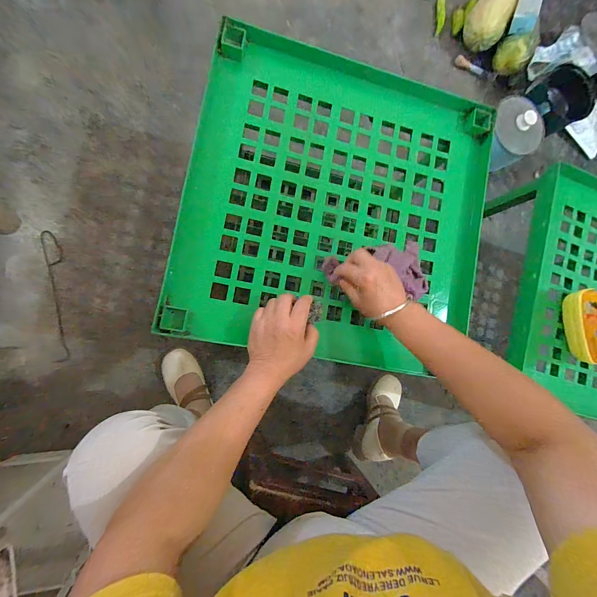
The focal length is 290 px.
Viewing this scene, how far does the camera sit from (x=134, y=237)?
2.545ft

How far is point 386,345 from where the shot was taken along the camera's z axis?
19.23 inches

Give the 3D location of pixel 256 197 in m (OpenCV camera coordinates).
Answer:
(-0.069, -0.164, 0.468)

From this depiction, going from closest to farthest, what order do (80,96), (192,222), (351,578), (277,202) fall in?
(351,578) → (192,222) → (277,202) → (80,96)

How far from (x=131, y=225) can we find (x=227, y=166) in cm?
46.6

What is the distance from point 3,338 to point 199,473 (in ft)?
2.44

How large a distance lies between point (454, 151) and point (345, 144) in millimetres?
215

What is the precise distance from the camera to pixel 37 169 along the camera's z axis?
2.461ft

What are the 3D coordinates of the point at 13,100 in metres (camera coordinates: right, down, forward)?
(-0.732, -0.510, 0.728)

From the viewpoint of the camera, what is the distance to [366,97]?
1.712 feet

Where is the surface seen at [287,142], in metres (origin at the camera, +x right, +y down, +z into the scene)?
(-0.020, -0.262, 0.486)

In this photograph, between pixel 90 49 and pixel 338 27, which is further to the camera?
pixel 338 27

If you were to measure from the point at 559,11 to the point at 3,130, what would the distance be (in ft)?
6.15

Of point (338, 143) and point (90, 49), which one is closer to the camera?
point (338, 143)

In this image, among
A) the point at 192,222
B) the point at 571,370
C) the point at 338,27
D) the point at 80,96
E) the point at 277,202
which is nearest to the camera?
the point at 192,222

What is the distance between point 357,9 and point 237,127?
847mm

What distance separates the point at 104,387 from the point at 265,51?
2.736ft

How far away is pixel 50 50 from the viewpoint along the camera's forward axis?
75.4cm

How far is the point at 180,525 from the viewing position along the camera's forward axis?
268mm

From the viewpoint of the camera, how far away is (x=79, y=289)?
73.4 cm

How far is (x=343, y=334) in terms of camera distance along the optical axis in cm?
48.8

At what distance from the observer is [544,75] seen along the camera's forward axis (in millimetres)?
926
